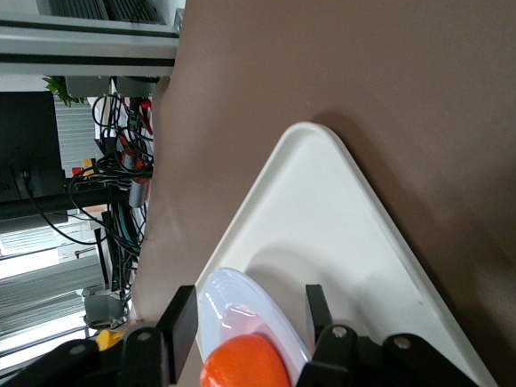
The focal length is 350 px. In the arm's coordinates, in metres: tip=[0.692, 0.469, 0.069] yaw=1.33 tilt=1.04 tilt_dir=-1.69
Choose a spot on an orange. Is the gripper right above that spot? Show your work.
Orange: pixel (246, 360)
Where the gripper would land: (351, 265)
Gap right in the picture ~ -0.055 m
Gap up in the picture ~ -0.086 m
Picture right, in the arm's axes = (cos(yaw), sin(yaw)) = (cos(1.33), sin(1.33)) = (0.238, 0.971)
Picture up, in the arm's axes = (-sin(yaw), cos(yaw)) = (-0.971, 0.238)
Move = gap right * picture right + gap up * picture up = -0.055 * (0.238, 0.971) + (-0.086) * (-0.971, 0.238) = (0.070, -0.074) m
Goal = tip + move = (0.692, 0.469) + (0.070, -0.074) = (0.762, 0.395) m
Length of the move = sqrt(0.070**2 + (-0.074)**2) = 0.102 m
Lined up (within 0.02 m)? 0.102 >= 0.02, so no
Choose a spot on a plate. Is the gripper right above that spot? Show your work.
Plate: pixel (236, 307)
Where the gripper would land: (351, 265)
Gap right in the picture ~ -0.078 m
Gap up in the picture ~ -0.057 m
Picture right, in the arm's axes = (cos(yaw), sin(yaw)) = (cos(1.33), sin(1.33)) = (0.238, 0.971)
Picture up, in the arm's axes = (-sin(yaw), cos(yaw)) = (-0.971, 0.238)
Move = gap right * picture right + gap up * picture up = -0.078 * (0.238, 0.971) + (-0.057) * (-0.971, 0.238) = (0.037, -0.089) m
Goal = tip + move = (0.692, 0.469) + (0.037, -0.089) = (0.729, 0.380) m
Length of the move = sqrt(0.037**2 + (-0.089)**2) = 0.096 m
Lined up (within 0.02 m)? 0.096 >= 0.02, so no
